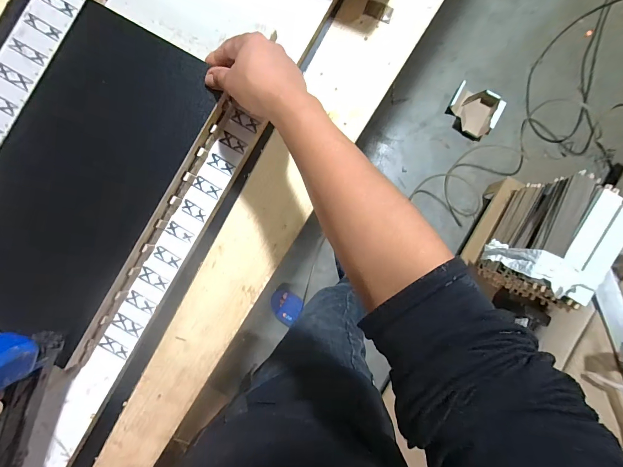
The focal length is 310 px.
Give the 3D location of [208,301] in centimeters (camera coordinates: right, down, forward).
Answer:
(-13.0, 8.5, 39.4)

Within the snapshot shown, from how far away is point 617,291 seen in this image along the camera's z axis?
0.852 metres

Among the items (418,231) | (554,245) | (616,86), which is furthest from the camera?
(616,86)

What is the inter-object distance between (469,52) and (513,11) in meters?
0.209

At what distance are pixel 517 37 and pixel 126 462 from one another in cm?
157.8

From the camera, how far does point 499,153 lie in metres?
1.141

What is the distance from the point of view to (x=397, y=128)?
46.11 inches

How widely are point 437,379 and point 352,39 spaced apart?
39.7cm

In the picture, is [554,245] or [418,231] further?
[554,245]

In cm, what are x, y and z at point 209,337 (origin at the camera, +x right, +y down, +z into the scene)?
(-12.8, 13.0, 39.2)

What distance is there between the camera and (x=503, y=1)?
113.3cm

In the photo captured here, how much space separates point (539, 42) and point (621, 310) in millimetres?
940

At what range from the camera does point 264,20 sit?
37.3 cm

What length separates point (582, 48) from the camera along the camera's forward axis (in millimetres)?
1106

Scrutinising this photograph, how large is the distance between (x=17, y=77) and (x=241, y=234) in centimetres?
29.4

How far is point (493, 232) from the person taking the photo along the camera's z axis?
1024 millimetres

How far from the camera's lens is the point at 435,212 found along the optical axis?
3.859 feet

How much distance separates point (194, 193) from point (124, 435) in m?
0.311

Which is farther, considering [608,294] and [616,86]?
[616,86]

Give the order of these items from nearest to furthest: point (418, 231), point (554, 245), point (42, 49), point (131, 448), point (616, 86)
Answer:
point (418, 231), point (42, 49), point (131, 448), point (554, 245), point (616, 86)

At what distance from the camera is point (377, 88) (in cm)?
39.1

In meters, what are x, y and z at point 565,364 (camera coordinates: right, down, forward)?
(0.709, 0.365, 0.876)
